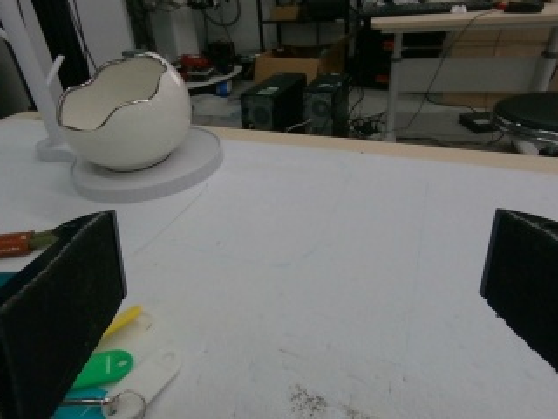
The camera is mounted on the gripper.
required jaw opening for the white bowl ... 12 cm
estimated depth of the white bowl ... 34 cm
